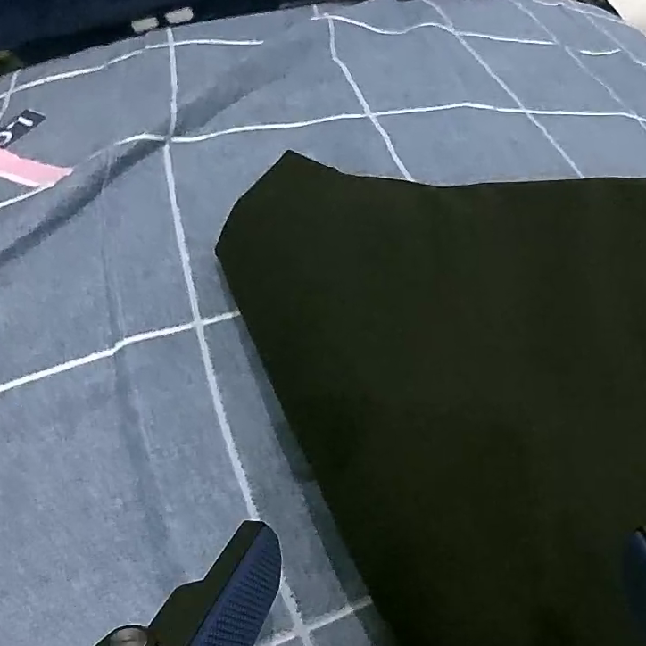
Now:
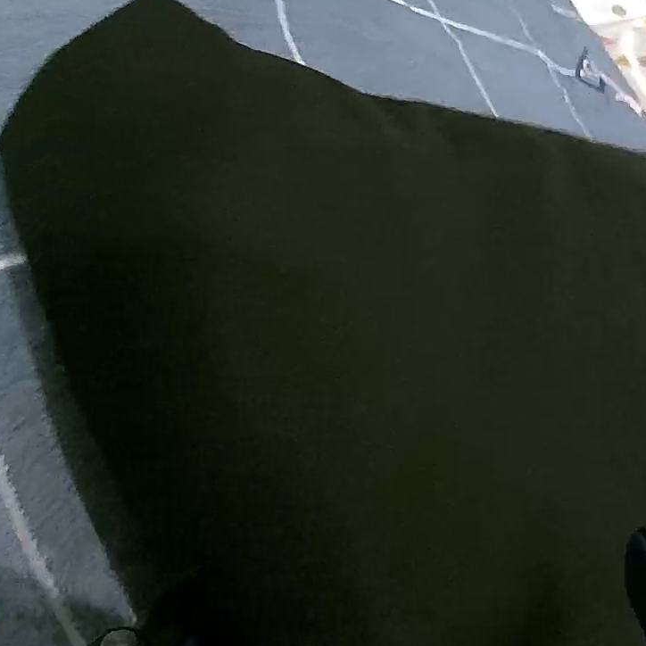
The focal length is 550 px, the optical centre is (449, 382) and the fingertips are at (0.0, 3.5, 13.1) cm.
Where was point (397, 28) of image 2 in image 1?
[484, 129]
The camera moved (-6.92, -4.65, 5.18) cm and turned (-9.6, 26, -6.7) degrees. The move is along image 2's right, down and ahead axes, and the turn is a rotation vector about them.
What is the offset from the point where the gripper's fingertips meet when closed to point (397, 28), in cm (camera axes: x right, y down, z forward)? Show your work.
Match in image 1: (484, 129)
Lens distortion: too large to triangulate
Depth by eye ≈ 22.3 cm
Right of the camera ≈ -2.5 cm
Down from the camera ≈ -17.0 cm
From the fingertips = (right, down, depth) - fingertips = (-2.5, -17.0, 22.3) - (0.0, 3.5, 13.1) = (-2.5, -20.5, 9.2) cm
Between the fingers? no
